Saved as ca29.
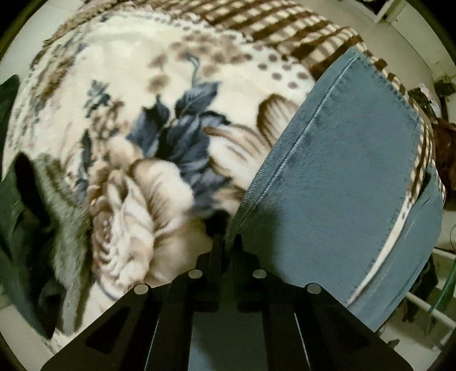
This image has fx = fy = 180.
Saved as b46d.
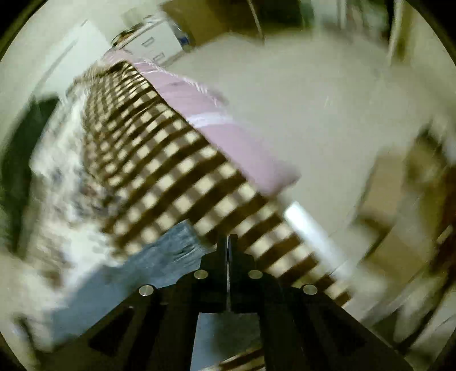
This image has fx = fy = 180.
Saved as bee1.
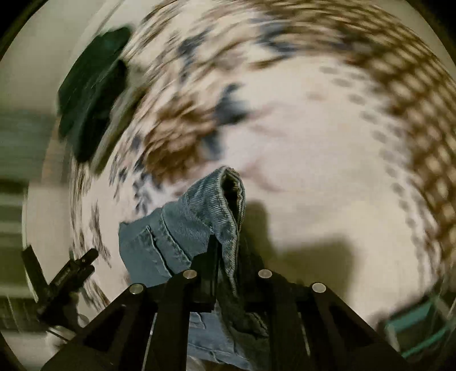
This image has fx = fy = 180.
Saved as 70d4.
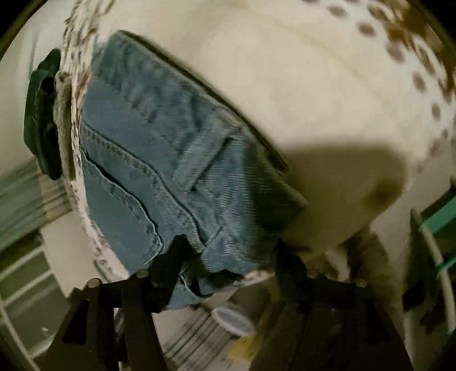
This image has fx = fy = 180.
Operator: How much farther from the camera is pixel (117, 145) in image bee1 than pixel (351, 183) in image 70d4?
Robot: 31.0 centimetres
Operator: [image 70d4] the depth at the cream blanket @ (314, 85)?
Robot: 7.3 centimetres
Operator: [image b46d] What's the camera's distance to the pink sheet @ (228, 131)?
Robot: 23.3 centimetres
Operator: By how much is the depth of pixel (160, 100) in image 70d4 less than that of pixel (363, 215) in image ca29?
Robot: 2.4 centimetres
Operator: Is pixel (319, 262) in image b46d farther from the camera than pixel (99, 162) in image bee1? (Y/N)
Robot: N
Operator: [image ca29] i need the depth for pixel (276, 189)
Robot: 13.1 centimetres
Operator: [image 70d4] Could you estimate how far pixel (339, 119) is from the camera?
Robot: 7.4 centimetres
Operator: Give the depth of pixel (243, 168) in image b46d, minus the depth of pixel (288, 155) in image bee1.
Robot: 3.9 centimetres
